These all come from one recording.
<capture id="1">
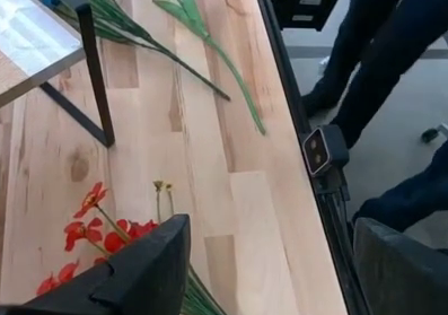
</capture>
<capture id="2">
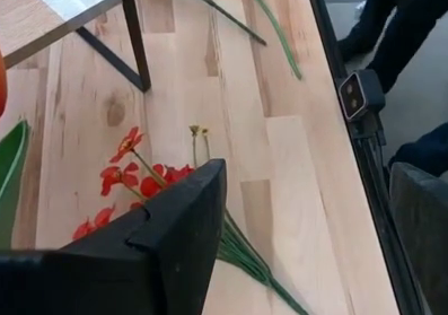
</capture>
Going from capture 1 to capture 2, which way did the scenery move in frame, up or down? up
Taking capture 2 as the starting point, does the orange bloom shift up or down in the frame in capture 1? down
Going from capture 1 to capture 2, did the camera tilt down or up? down
